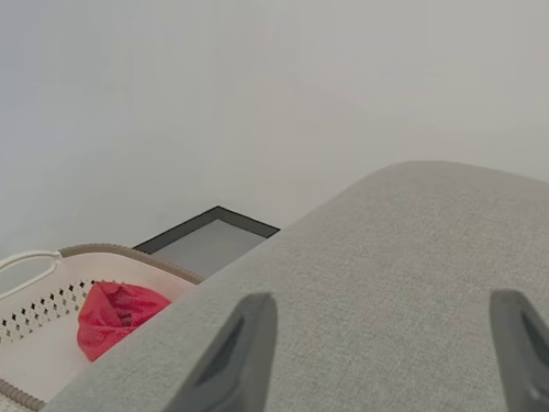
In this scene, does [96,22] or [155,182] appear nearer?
[96,22]

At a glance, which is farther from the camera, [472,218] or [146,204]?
[146,204]

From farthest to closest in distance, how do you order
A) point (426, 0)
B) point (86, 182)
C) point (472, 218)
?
point (86, 182) → point (426, 0) → point (472, 218)

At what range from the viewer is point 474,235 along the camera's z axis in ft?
1.269

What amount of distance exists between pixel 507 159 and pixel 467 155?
0.063 meters

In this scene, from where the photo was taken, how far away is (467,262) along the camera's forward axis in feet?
1.169

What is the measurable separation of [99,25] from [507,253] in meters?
0.684

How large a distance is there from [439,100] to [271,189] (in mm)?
414

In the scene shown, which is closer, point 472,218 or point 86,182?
point 472,218

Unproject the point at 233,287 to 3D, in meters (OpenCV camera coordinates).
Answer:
(-0.026, 0.053, 0.364)

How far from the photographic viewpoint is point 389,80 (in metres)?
0.825

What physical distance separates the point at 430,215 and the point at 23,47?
58.3 cm

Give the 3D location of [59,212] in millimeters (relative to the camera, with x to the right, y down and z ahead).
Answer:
(-312, 10, 881)

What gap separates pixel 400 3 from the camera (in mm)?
760

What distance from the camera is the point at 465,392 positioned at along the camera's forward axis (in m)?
0.262

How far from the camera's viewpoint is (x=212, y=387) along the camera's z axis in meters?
0.083

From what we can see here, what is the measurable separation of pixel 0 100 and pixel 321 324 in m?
0.601

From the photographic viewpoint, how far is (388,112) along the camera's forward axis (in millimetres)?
850

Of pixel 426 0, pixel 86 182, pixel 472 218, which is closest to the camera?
pixel 472 218

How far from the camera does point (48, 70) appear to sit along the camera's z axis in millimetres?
795

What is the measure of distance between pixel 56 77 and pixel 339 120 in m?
0.414

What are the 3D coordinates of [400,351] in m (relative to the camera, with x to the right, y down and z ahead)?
(0.068, 0.080, 0.290)

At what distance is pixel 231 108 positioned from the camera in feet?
3.478
